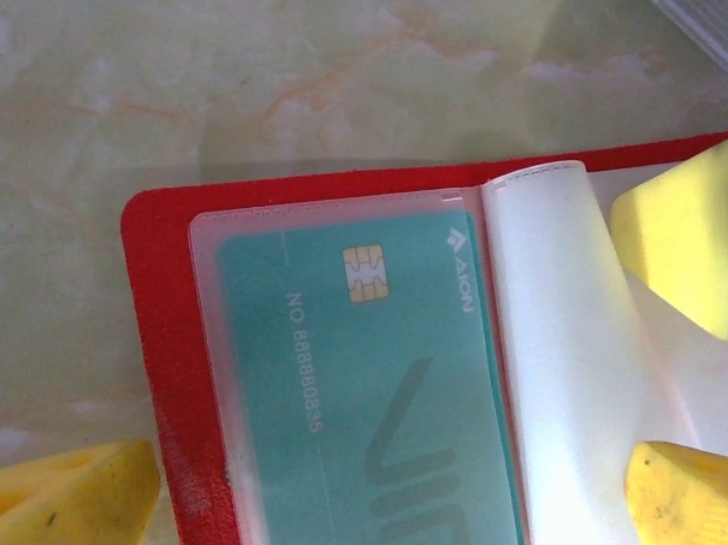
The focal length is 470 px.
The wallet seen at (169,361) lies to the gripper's left.
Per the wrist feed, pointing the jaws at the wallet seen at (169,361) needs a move up.
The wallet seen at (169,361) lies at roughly 0.089 meters from the camera.
